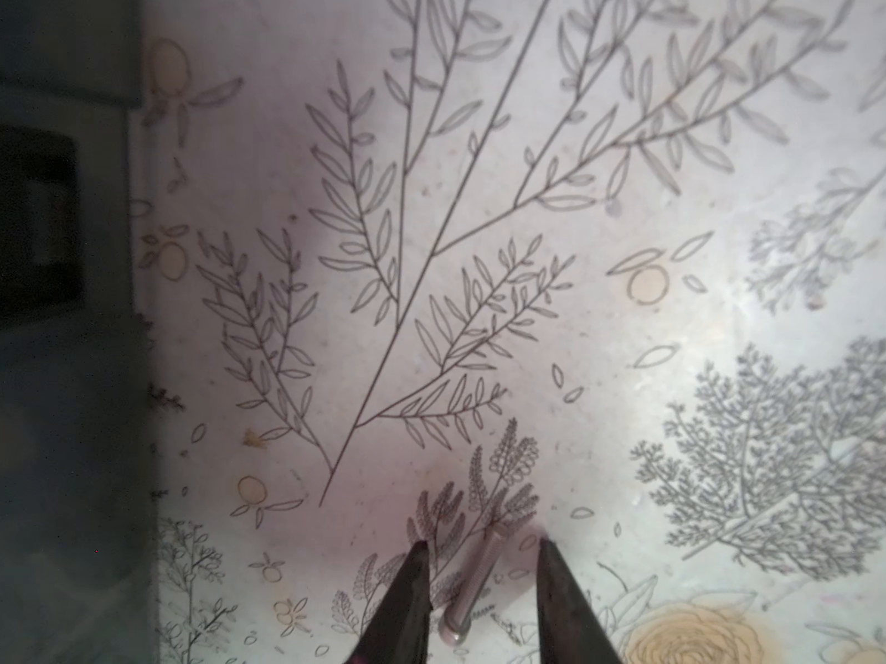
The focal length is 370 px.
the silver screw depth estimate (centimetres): 10
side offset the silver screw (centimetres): 1 to the left
